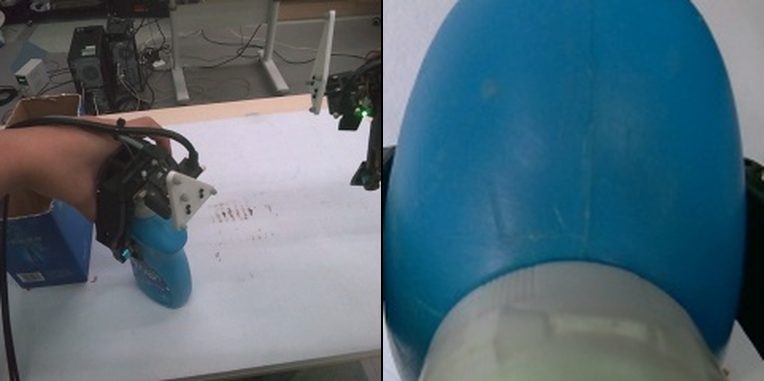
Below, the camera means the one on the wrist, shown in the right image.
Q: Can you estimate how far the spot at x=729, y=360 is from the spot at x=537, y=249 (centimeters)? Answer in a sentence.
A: A string stretched from the spot at x=537, y=249 to the spot at x=729, y=360 would measure 27.8 cm.
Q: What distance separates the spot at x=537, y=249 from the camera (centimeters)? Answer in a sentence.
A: The spot at x=537, y=249 sits 4.4 cm from the camera.
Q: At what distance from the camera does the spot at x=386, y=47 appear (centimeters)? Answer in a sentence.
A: The spot at x=386, y=47 appears at a camera distance of 20.3 cm.
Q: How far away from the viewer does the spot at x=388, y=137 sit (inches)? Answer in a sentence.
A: The distance between the lens and the spot at x=388, y=137 is 8.6 in.
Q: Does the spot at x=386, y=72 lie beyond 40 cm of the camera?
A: No.
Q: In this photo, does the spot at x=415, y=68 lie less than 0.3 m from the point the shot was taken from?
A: Yes.
